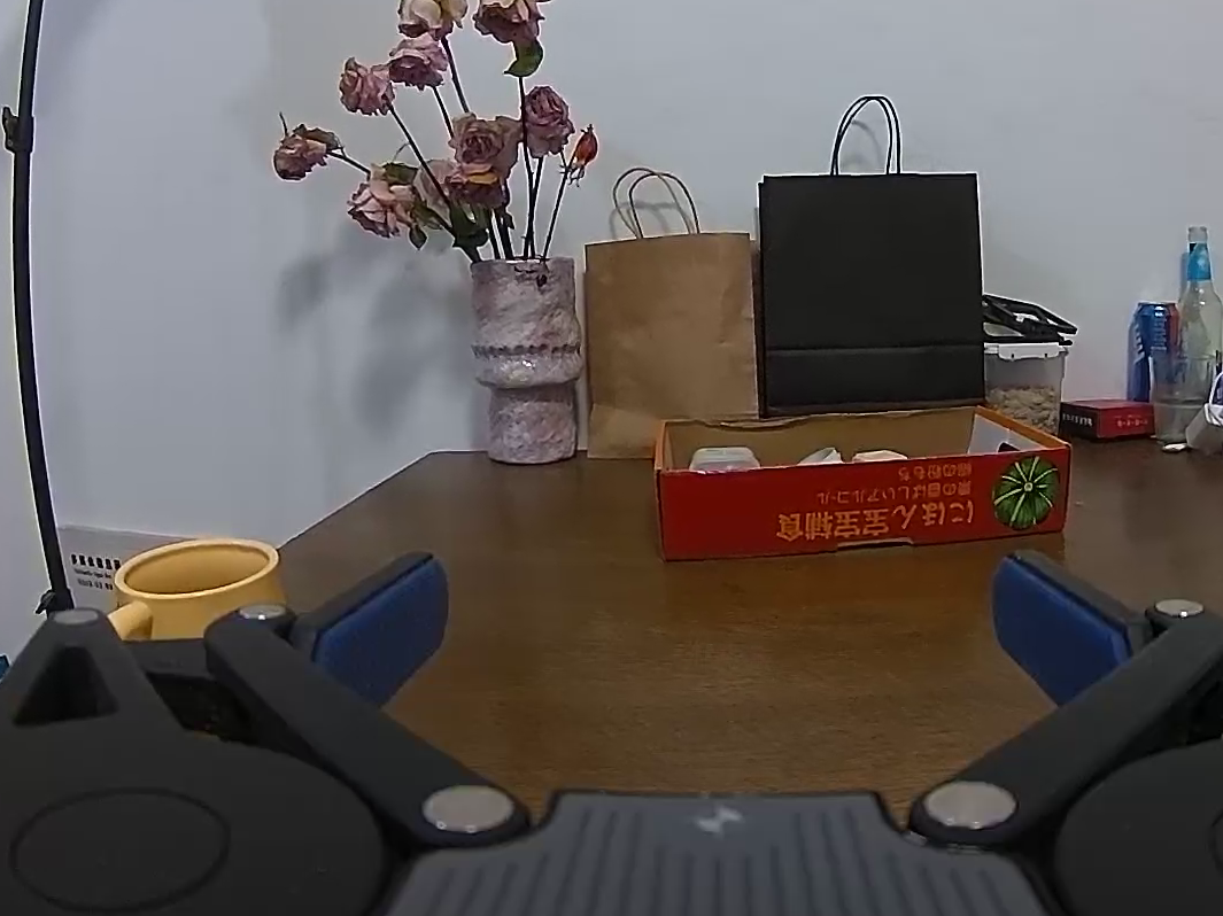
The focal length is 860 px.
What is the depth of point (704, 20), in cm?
104.4
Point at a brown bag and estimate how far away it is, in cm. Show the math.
Pixel: (671, 339)
Edge pixels: (585, 314), (752, 310)
Apparent size = sqrt((752 - 585)^2 + (314 - 310)^2) = 167 px
Actual size ≈ 20.6 cm
Distance from the camera = focal length * actual size / apparent size = 860 * 20.6 / 167 = 106.1 cm
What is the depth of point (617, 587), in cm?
58.0
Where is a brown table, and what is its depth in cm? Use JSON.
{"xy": [680, 650], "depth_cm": 47.5}
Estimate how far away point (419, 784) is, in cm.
6.2
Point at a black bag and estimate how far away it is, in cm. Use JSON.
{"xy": [869, 295], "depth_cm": 96.3}
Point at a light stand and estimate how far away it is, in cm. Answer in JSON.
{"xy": [21, 133], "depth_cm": 72.8}
